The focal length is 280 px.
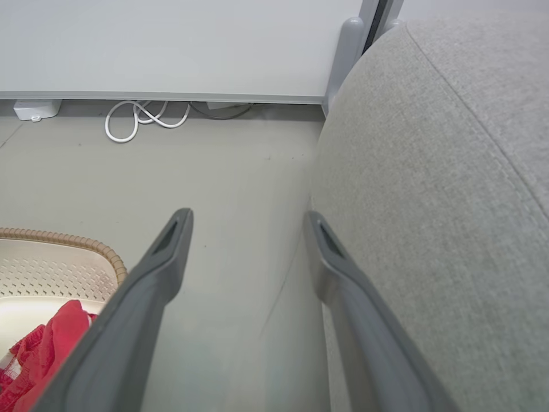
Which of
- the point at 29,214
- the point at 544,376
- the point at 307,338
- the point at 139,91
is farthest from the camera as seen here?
the point at 139,91

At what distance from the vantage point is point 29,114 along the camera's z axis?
1.999ft

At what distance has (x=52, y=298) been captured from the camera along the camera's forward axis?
360mm

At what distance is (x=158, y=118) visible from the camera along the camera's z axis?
0.656 meters

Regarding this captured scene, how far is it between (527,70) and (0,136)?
0.893 meters

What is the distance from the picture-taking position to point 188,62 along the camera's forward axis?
1.807 ft

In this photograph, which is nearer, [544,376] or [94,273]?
[544,376]

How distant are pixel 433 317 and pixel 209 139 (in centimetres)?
58.2

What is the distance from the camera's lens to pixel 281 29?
1.700 feet

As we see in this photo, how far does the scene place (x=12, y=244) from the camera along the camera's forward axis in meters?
0.280

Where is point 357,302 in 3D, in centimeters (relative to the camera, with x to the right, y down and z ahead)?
(2.0, 2.4, 6.9)

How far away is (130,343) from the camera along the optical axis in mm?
59

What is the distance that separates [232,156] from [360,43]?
339mm

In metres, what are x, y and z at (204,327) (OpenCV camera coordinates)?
(-0.100, 0.173, 0.390)

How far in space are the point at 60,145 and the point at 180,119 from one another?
10.77 inches

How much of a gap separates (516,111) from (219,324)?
387mm

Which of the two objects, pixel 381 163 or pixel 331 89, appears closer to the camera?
pixel 381 163

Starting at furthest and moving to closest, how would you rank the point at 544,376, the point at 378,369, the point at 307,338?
the point at 307,338 → the point at 544,376 → the point at 378,369

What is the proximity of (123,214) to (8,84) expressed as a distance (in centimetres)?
42.7

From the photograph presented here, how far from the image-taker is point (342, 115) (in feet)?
0.957

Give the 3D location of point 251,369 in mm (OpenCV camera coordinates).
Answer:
(-30, 216, 365)

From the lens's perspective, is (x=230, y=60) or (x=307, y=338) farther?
(x=230, y=60)

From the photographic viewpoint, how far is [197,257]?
0.453m
